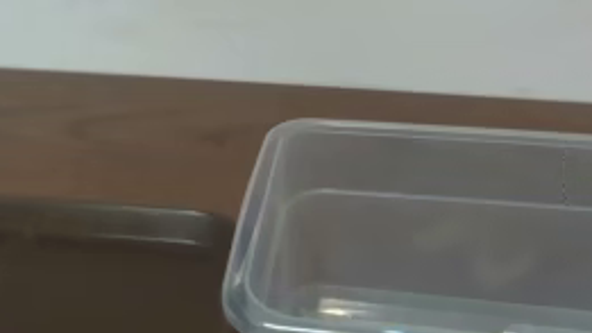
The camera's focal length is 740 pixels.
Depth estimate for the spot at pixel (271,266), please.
around 25.6cm
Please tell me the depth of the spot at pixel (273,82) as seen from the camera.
around 61.5cm
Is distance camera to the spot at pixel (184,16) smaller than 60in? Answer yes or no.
yes
